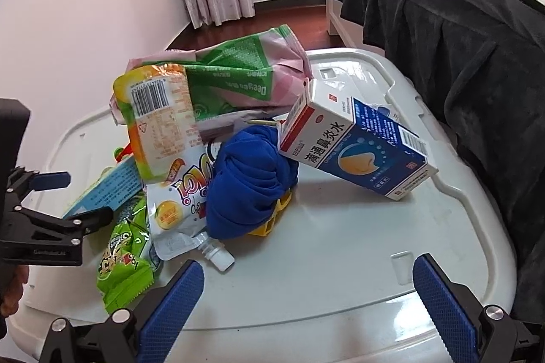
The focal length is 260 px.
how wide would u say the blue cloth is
6.1 cm.
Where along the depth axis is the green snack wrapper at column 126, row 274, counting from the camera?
14.1 cm.
